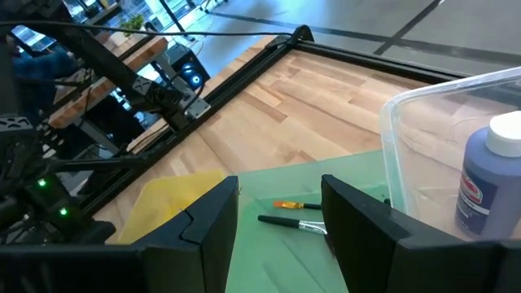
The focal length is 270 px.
In camera terms, does the TCP go up or down to point at the brush at x=282, y=204?
1: up 2: down
2
In camera terms, does the TCP go up or down to point at the blue-purple paint bottle?
1: down 2: up
1
In camera terms, does the TCP go up or down to point at the handle at x=286, y=222?
1: up 2: down
2
